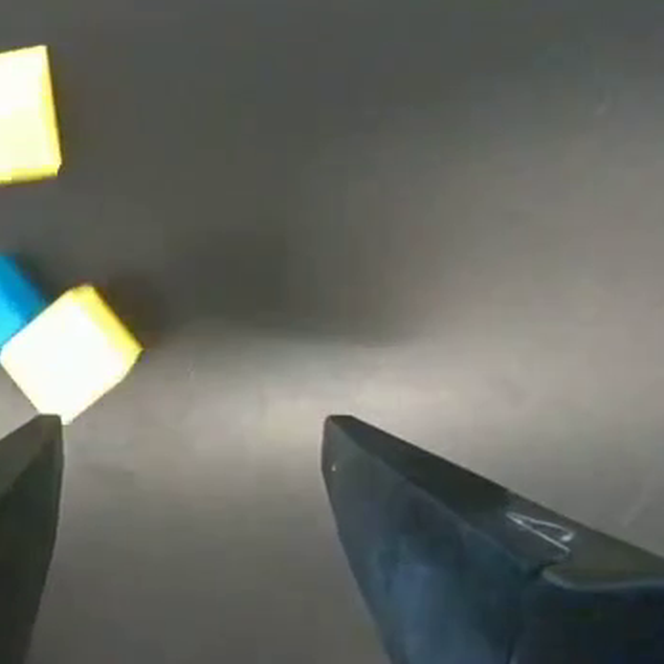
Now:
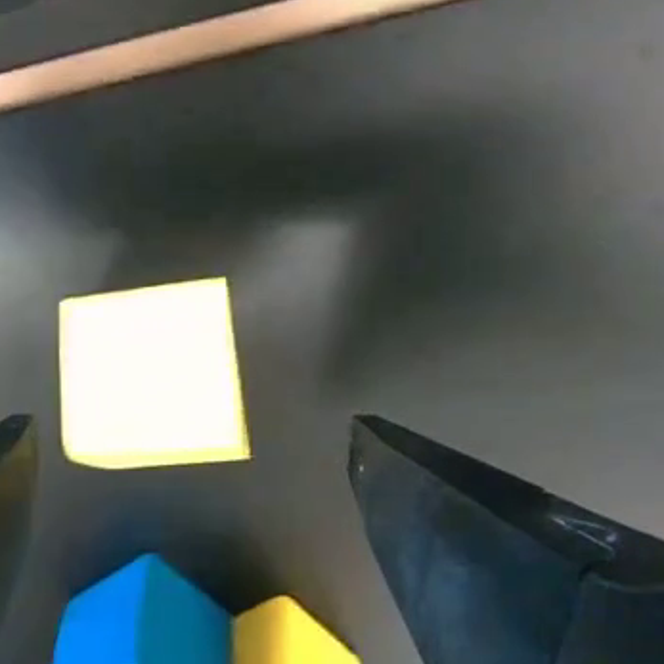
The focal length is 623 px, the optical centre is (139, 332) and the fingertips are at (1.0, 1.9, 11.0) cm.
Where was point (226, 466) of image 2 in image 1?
[42, 181]
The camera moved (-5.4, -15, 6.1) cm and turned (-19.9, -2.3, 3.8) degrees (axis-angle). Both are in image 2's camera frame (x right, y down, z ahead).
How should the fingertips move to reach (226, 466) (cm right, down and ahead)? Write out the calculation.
Same point in image 1: (42, 181)
Lens distortion: small
Without the rotation = (42, 181) rotated by (19.9, 2.3, -3.8) degrees = (35, -71)
Parallax in y = -71 - 466 = -537 px
Pixels from centre = -71 - 332 = -403 px
Depth = (focal length * move down - pixels from centre * move ahead) / parallax = (623 * (-15) - (-403) * 6.1) / (-537) = (-9345 - (-2458.3)) / (-537) = -6886.7 / (-537) = 12.8 cm
Right of the camera = (x - centre x) * depth / focal length = (226 - 139) * 12.8 / 623 = 1.8 cm
Down from the camera = (y - centre y) * depth / focal length = (466 - 332) * 12.8 / 623 = 2.8 cm
Offset = (right, down, depth) - fingertips = (1.8, 2.8, 12.8) - (1.0, 1.9, 11.0) = (0.8, 0.9, 1.8) cm
Between the fingers? maybe
